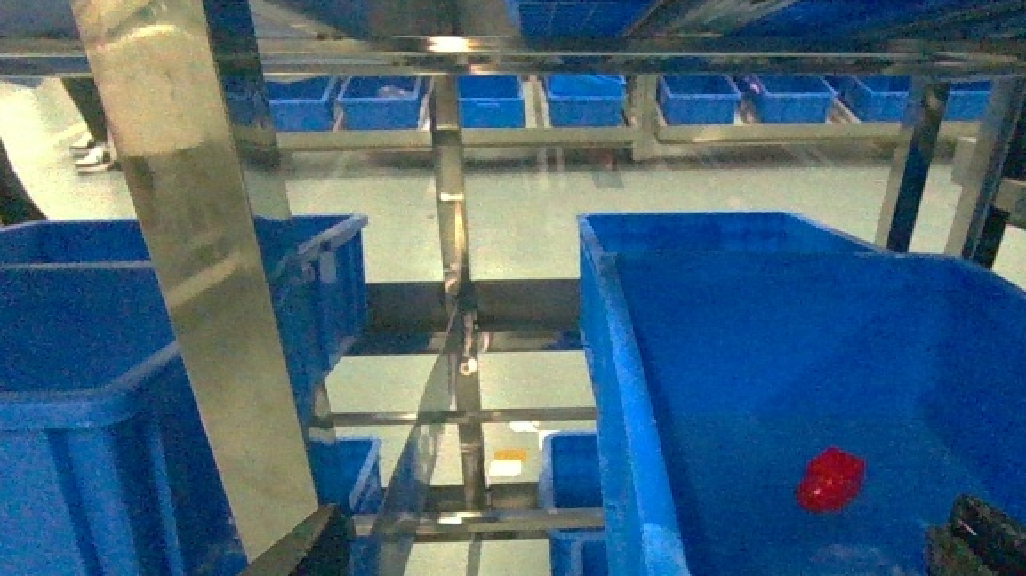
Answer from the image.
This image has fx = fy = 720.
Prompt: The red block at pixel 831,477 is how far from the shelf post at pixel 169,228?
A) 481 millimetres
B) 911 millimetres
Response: A) 481 millimetres

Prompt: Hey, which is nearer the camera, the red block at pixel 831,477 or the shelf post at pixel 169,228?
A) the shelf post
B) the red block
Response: A) the shelf post

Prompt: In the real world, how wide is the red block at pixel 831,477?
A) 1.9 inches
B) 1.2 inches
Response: A) 1.9 inches

